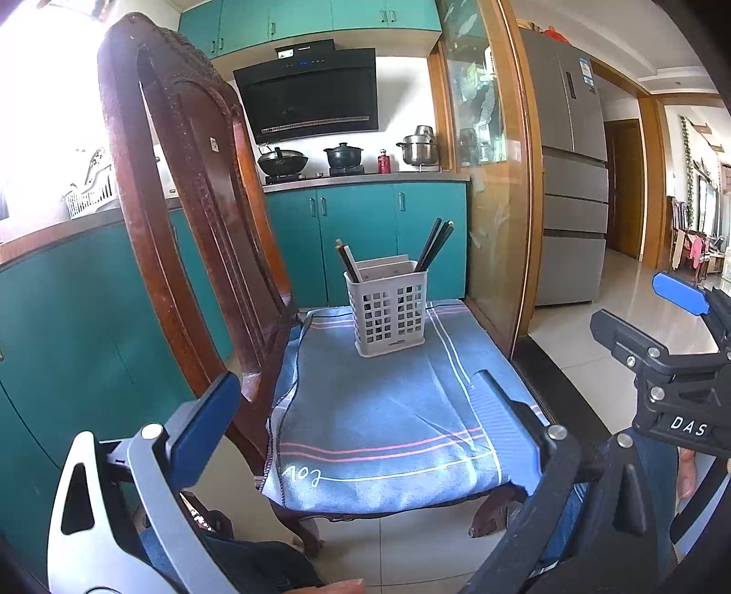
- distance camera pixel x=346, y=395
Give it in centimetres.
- about 42.4 centimetres
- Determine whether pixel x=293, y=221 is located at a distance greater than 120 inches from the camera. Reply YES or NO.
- NO
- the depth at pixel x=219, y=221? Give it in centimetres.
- about 32.2 centimetres
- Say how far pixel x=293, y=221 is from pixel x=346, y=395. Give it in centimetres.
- about 127.0 centimetres
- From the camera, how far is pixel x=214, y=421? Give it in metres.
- about 0.085 metres
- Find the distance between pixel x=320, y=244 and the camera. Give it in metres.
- about 1.561 metres
